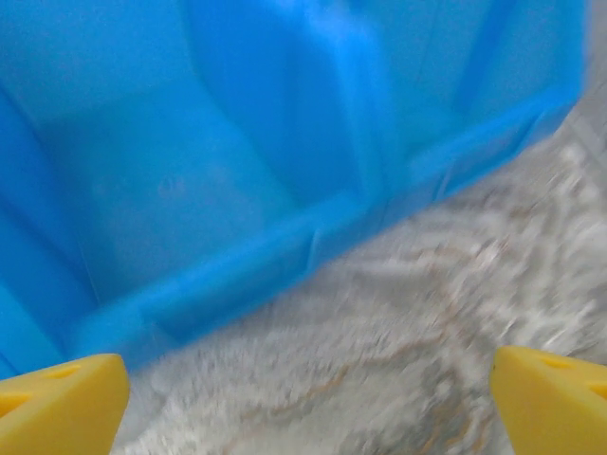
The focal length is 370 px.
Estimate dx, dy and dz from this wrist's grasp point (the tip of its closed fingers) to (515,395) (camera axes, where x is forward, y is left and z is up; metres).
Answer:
(-0.009, -0.047, -0.003)

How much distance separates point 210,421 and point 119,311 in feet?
0.22

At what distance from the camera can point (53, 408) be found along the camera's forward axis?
0.07 m

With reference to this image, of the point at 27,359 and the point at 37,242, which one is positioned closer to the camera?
the point at 27,359

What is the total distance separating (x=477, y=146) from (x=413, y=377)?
0.12m

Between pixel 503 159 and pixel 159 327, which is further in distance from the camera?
pixel 503 159

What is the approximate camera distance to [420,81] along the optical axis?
12.06 inches

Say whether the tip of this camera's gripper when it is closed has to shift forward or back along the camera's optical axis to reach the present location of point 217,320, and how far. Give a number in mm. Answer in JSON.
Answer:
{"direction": "forward", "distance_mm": 69}

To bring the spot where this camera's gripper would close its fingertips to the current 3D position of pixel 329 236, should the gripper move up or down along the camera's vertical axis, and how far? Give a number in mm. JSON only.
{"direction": "up", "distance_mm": 32}

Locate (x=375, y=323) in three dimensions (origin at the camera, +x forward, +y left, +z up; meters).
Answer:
(0.190, -0.036, -0.049)

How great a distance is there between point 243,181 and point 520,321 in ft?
0.59

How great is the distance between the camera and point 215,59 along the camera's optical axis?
0.831ft

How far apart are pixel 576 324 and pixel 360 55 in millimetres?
175

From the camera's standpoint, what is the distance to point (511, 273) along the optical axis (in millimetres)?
209

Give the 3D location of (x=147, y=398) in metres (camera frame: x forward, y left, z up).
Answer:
(0.168, 0.072, -0.078)

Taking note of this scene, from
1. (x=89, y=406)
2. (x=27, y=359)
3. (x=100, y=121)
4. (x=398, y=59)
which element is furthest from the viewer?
(x=398, y=59)

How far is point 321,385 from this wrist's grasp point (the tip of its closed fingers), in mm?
88

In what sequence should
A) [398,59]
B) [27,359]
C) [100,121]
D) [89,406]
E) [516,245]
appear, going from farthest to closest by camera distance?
[398,59], [100,121], [516,245], [27,359], [89,406]

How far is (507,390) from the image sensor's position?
87 millimetres

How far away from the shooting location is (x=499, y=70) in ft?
0.80

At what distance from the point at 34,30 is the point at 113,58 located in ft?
0.16

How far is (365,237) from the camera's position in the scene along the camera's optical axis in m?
0.19

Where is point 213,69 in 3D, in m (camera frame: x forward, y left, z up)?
(0.267, 0.066, 0.115)

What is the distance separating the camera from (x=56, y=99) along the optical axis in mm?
268

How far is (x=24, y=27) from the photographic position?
0.23 meters

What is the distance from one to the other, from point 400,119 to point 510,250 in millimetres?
127

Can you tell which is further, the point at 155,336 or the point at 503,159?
the point at 503,159
